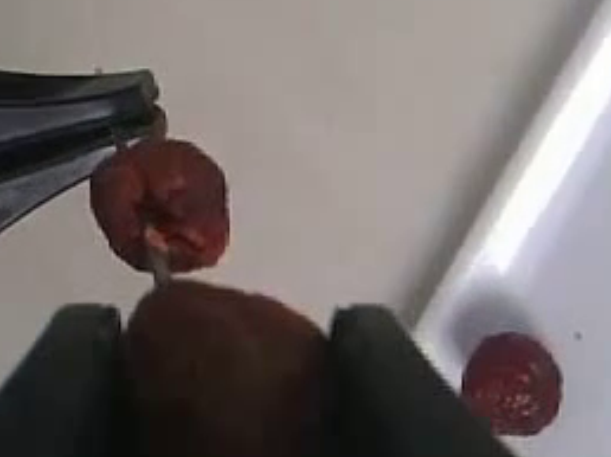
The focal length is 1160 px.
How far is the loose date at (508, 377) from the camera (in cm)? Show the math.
Physical size ≈ 2.6 cm
Endpoints: (476, 345), (551, 421)
Size in the image = sqrt((551 - 476)^2 + (421 - 345)^2) = 107 px
Depth = focal length * physical size / size in the image = 1160 * 2.6 / 107 = 28.2 cm
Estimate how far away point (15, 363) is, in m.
0.50
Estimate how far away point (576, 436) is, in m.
0.31
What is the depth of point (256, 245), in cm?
40.7
